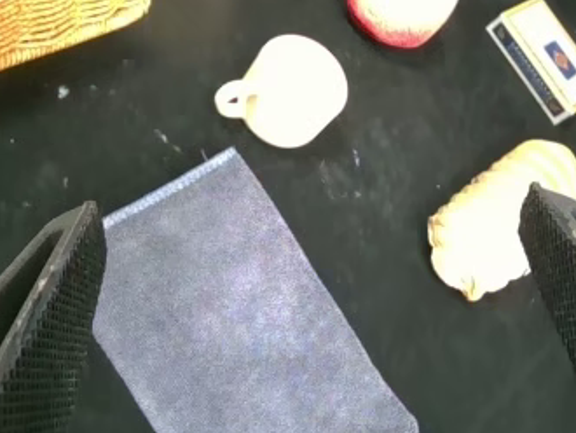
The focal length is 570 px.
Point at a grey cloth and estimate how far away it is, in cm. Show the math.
Position in the image: (280, 418)
Opposite edges: (148, 419), (330, 299)
Apparent size = √((330 − 148)² + (419 − 299)²) = 218 px
Actual size ≈ 11.1 cm
Distance = focal length × actual size ÷ apparent size = 570 × 11.1 ÷ 218 = 29.0 cm
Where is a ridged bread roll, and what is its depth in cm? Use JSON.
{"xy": [473, 226], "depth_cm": 33.8}
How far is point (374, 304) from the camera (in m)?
0.322
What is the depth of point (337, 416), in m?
0.276
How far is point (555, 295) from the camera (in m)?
0.111
